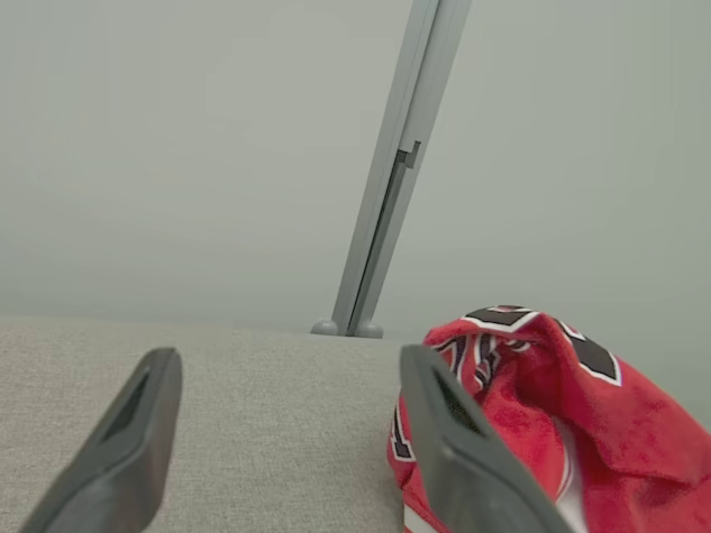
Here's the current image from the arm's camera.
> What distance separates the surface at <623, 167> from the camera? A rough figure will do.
79 centimeters, roughly.
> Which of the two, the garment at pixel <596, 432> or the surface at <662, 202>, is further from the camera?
The surface at <662, 202>.
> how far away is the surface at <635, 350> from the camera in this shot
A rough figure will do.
Estimated at 94 centimeters.
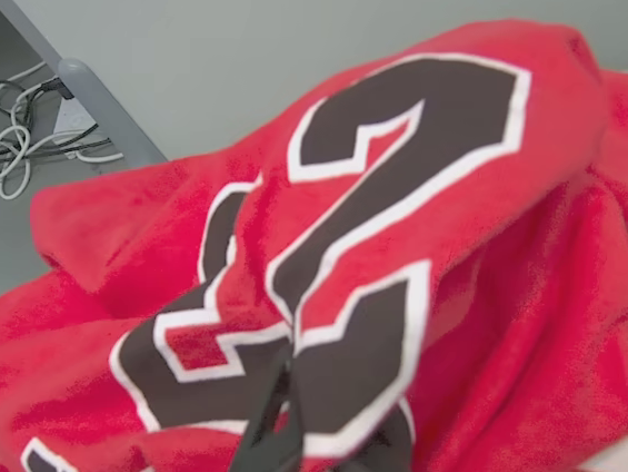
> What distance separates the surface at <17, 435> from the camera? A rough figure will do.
15 centimeters, roughly.
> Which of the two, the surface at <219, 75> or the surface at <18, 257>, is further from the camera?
The surface at <18, 257>.
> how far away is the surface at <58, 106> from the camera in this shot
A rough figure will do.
Estimated at 102 centimeters.
